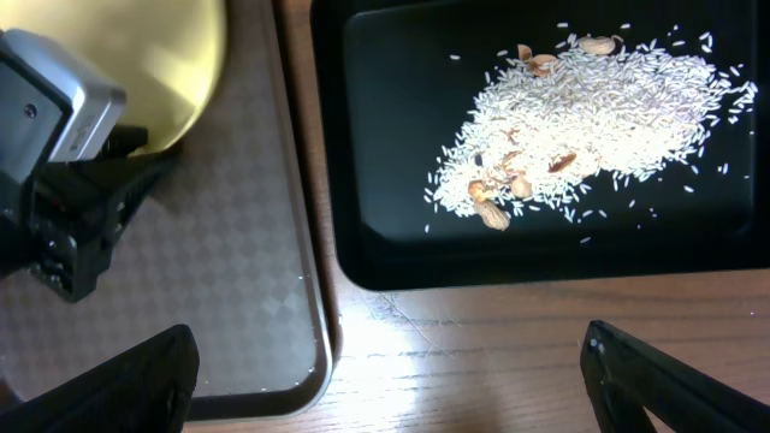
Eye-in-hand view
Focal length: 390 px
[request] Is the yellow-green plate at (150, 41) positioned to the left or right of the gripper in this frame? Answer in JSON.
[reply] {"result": "left"}
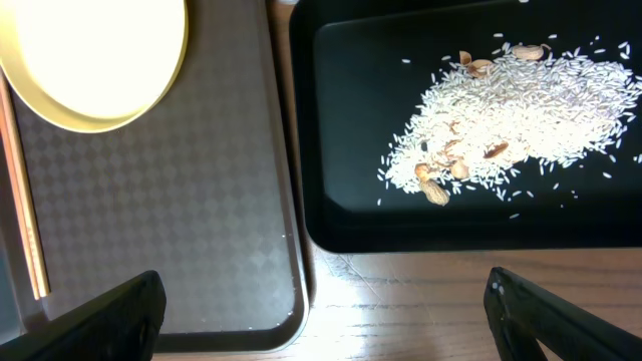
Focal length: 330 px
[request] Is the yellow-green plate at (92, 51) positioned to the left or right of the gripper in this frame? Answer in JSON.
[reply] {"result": "left"}
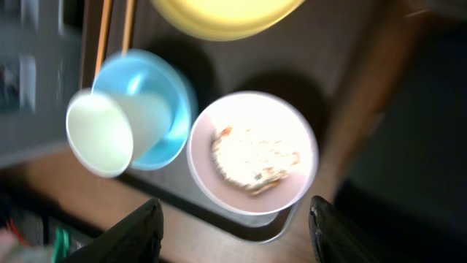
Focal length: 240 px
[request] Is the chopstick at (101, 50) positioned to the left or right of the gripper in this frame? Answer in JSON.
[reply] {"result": "left"}
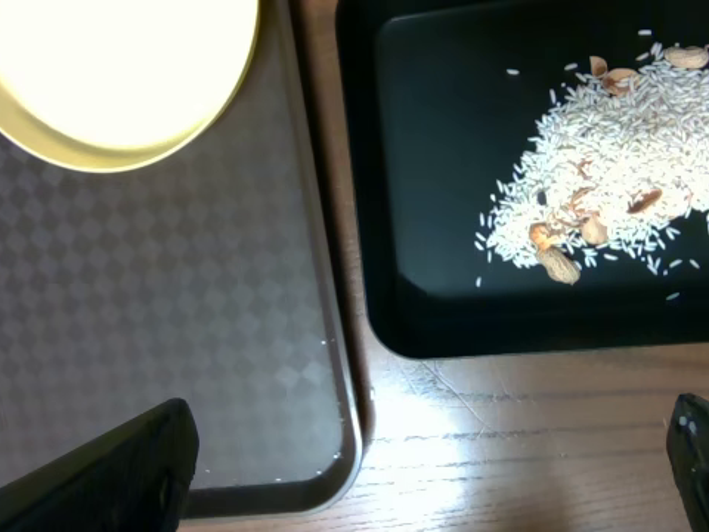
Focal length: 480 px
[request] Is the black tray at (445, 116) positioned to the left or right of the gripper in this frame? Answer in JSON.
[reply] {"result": "right"}
